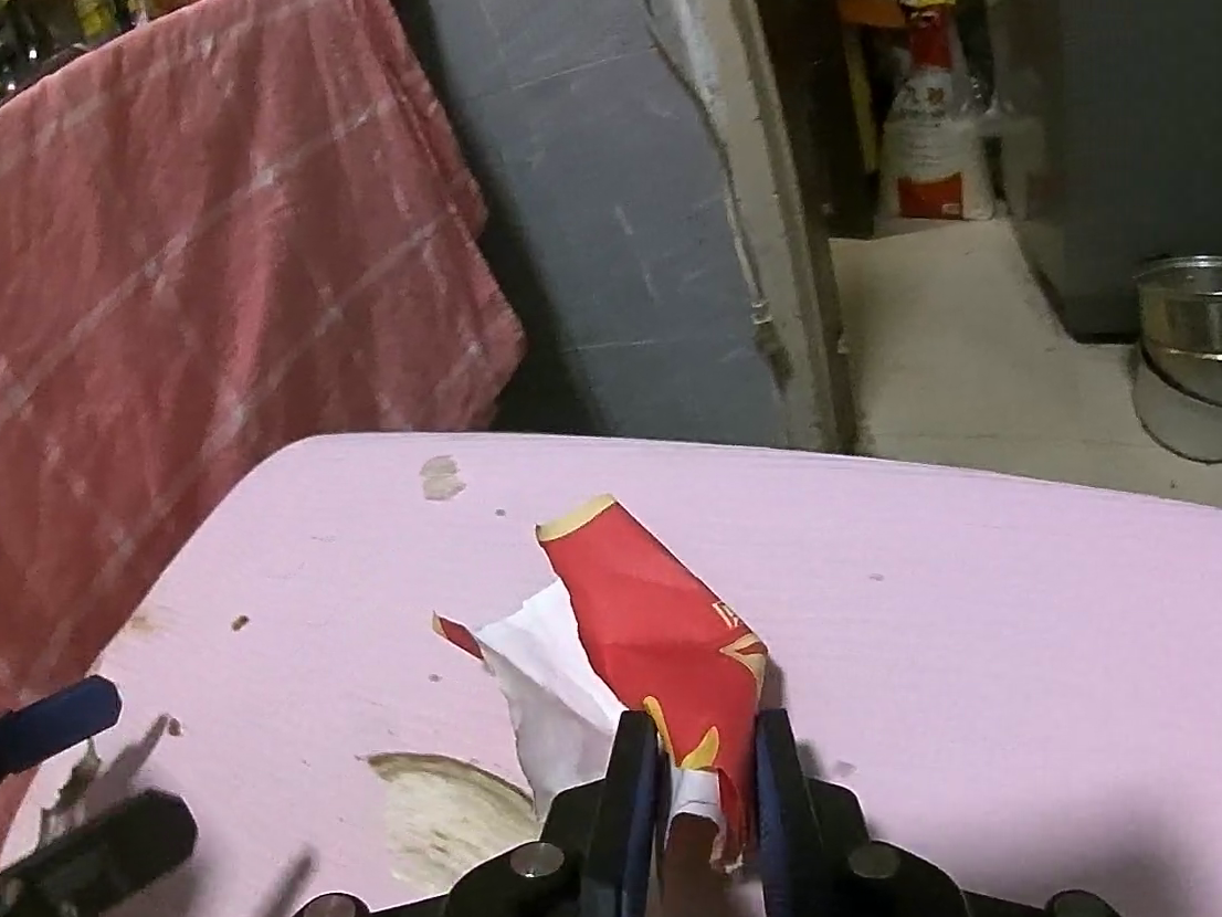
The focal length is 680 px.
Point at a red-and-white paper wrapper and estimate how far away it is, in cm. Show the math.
Position in the image: (622, 632)
Edges: (533, 788), (732, 611)
Apparent size = √((732 − 533)² + (788 − 611)²) = 266 px
Physical size ≈ 5.5 cm
Distance from the camera = focal length × physical size / apparent size = 680 × 5.5 / 266 = 14.1 cm
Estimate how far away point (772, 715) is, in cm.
11.6
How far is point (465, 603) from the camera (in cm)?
18.8
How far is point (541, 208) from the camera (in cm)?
57.7
